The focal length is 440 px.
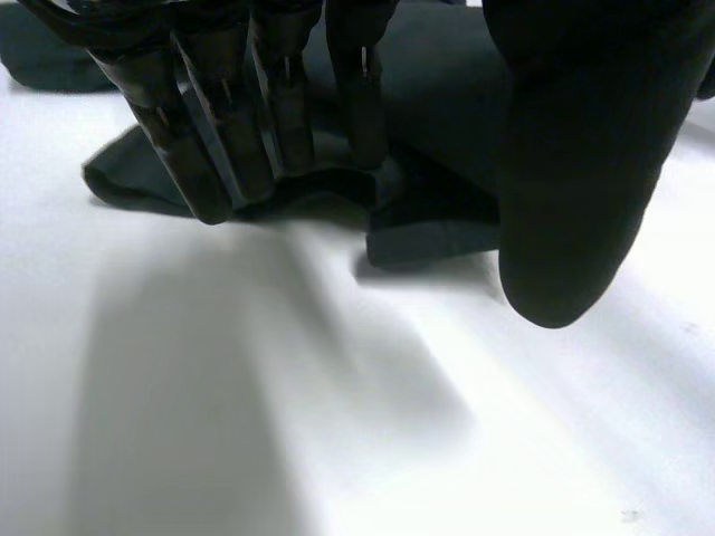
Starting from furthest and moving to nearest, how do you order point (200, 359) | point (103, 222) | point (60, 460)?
point (103, 222)
point (200, 359)
point (60, 460)

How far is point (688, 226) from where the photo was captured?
0.35 metres

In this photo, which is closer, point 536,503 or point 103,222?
point 536,503

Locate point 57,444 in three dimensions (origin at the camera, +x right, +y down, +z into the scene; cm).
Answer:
(-15.5, 9.0, 22.4)

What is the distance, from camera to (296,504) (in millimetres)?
217

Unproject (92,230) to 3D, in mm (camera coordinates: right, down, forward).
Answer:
(-192, -30, 314)

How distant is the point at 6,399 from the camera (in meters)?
0.23

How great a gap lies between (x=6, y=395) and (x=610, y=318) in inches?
14.52

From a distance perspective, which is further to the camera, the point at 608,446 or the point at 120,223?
the point at 120,223

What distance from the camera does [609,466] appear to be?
0.777 feet

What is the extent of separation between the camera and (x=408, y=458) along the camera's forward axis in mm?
234

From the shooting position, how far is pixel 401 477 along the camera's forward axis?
228 mm

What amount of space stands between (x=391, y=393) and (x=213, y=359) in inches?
4.25

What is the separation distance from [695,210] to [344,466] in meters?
0.34

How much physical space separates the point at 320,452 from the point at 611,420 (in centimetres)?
16.9

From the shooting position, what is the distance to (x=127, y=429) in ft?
0.77

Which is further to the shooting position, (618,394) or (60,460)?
(618,394)

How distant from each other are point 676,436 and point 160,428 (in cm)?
29.0

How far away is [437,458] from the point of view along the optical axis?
0.771 ft

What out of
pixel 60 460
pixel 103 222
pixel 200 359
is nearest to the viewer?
pixel 60 460

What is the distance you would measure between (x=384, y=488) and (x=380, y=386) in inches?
2.19

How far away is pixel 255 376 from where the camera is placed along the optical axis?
10.15 inches

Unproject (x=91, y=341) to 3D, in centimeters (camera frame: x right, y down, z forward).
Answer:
(-16.1, 4.2, 26.3)
